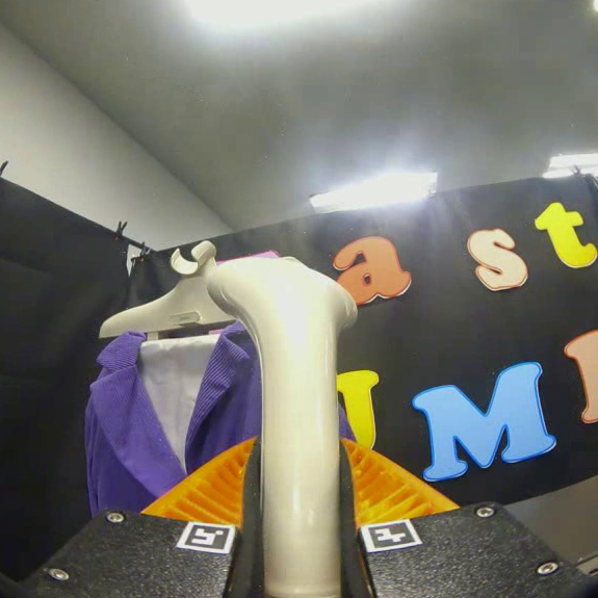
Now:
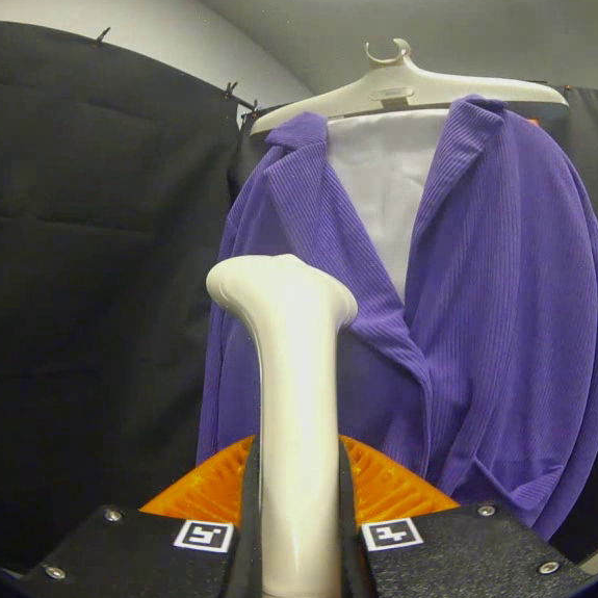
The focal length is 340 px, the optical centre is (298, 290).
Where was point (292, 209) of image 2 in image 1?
[109, 419]
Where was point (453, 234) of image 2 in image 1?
[218, 444]
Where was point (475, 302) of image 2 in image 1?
hidden
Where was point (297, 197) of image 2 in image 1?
[112, 410]
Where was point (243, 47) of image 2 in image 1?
[147, 170]
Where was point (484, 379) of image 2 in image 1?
hidden
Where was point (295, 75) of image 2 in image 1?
[197, 196]
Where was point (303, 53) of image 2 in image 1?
[203, 174]
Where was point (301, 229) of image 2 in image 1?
[115, 433]
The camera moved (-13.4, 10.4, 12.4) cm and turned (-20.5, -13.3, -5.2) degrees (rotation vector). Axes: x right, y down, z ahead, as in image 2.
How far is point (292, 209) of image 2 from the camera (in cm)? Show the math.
Same point in image 1: (109, 419)
Lens distortion: too large to triangulate
Estimated depth ≈ 27.0 cm
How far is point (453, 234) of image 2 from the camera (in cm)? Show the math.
Same point in image 1: (218, 444)
Lens distortion: too large to triangulate
Estimated depth ≈ 24.1 cm
